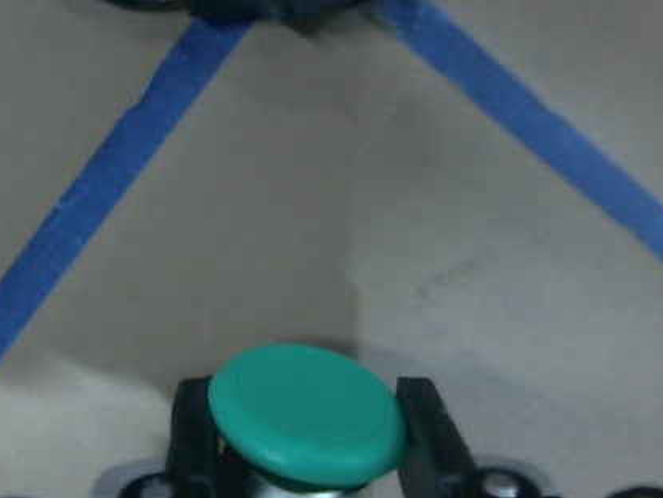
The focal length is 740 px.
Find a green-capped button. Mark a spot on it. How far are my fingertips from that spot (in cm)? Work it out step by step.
Where the fingertips would meet: pixel (304, 424), depth: about 16.0 cm
Green-capped button: pixel (300, 410), depth: about 13.8 cm
Forward = object depth - fingertip depth = 13.8 - 16.0 = -2.2 cm
Right of the fingertips: about -0.2 cm
Down from the fingertips: about -1.1 cm
Distance = sqrt(forward^2 + right^2 + down^2) = sqrt((-2.2)^2 + (-0.2)^2 + (-1.1)^2) = 2.5 cm
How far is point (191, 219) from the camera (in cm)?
15.9
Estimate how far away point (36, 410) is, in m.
0.165
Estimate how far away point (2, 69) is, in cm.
14.6
